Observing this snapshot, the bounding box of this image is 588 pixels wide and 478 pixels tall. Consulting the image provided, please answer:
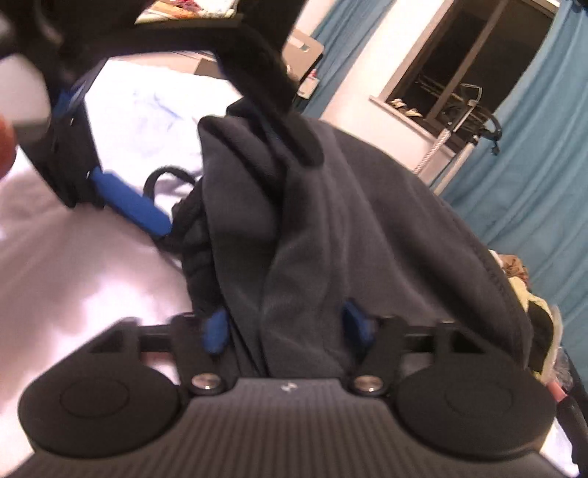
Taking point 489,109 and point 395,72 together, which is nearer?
point 489,109

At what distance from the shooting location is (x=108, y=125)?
225mm

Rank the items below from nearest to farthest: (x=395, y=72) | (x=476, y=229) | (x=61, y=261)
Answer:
(x=61, y=261), (x=476, y=229), (x=395, y=72)

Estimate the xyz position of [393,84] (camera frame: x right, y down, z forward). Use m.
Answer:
(0.670, -1.004, 1.478)

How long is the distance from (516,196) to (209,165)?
1470mm

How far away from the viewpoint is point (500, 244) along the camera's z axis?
1079 mm

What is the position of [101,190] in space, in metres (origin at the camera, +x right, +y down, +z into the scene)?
(-0.109, -0.028, 0.129)

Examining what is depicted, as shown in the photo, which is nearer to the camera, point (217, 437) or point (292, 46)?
point (217, 437)

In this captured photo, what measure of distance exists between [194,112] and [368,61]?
1.68 m

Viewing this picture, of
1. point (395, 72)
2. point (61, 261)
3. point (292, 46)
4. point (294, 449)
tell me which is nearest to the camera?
point (294, 449)

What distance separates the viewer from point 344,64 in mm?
1569

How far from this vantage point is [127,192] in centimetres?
13.8

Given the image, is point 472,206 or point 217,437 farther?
point 472,206

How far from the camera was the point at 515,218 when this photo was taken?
101.5 cm

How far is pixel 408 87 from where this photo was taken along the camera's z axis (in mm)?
1501

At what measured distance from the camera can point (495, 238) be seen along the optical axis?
109.5 cm

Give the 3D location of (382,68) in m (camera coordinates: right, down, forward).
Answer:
(0.606, -1.124, 1.479)

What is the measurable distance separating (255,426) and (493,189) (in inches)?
58.69

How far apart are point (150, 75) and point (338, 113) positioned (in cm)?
156.1

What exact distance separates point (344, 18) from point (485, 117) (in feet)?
4.20

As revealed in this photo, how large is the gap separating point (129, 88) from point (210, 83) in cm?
24.5

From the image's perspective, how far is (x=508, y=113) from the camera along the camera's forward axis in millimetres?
896

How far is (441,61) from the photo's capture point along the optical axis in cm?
129.6
